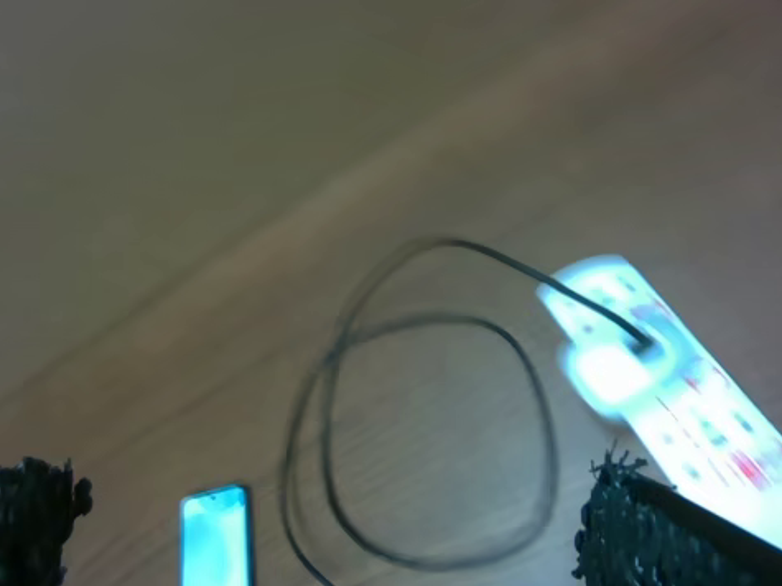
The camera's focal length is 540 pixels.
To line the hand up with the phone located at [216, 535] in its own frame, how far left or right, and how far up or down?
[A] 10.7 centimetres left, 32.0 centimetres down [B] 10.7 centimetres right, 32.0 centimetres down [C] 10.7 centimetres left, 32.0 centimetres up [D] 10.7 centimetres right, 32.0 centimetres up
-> [A] 10.7 centimetres left, 32.0 centimetres down
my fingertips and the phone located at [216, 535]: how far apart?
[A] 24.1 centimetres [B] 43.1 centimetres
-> [B] 43.1 centimetres
